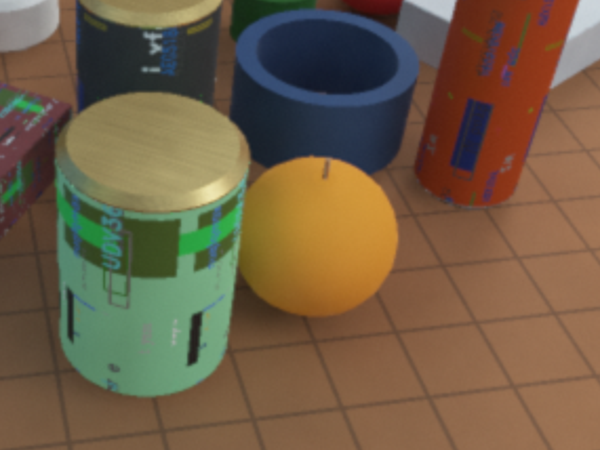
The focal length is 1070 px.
- Tell me the distance from the viewpoint to the can at pixel <497, 64>. [centimetres] A rough figure will do. Tell me briefly.
- 52 cm from the camera.
- Which is nearer in depth, the spot at <9, 76> or the spot at <460, 104>? Tell me briefly.
- Going with the spot at <460, 104>.
- In this picture, how far from the camera is the spot at <234, 101>? [centimetres] A rough figure will do. Tell me briefly.
- The camera is 58 cm from the spot at <234, 101>.
- Camera-to-spot at <272, 66> range? [centimetres] A rough figure will do. Tell me briefly.
- It's about 62 cm away.
